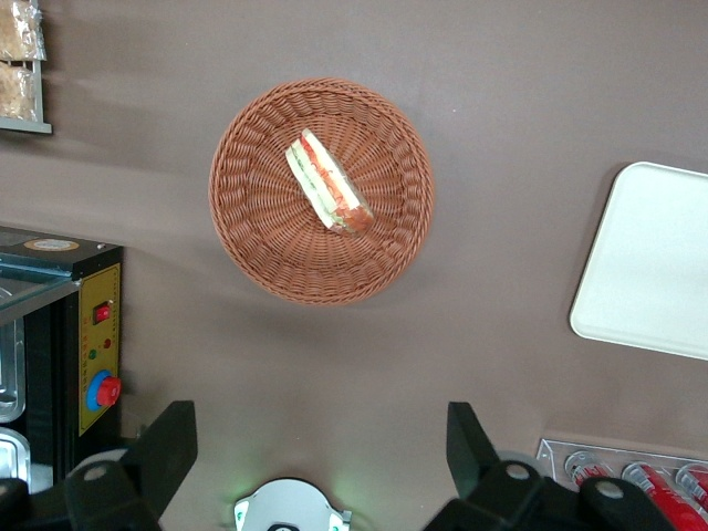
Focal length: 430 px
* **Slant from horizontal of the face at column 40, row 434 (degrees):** 6
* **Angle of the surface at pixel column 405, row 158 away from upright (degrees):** 29
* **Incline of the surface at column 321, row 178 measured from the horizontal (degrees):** 42
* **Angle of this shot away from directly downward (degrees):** 14
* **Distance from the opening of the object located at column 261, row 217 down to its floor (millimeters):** 45
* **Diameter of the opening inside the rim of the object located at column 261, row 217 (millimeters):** 272
